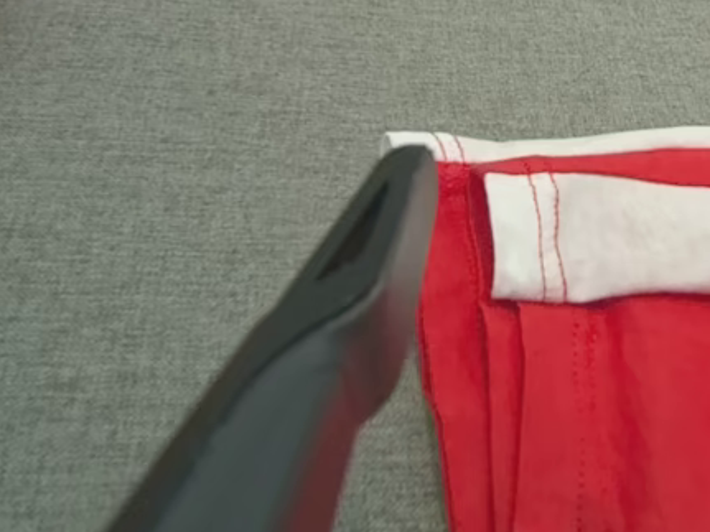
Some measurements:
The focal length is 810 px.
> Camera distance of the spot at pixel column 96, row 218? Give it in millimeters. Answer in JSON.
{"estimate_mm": 192}
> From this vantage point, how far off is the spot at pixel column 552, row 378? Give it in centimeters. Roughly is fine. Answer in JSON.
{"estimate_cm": 16}
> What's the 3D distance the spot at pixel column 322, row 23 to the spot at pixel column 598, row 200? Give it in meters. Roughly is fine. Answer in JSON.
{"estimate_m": 0.10}
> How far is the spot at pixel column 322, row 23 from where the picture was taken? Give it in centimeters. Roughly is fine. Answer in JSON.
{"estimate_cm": 23}
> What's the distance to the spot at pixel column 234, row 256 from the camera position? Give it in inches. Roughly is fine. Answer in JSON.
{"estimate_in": 7}
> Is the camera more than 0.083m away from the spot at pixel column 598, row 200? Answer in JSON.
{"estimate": true}
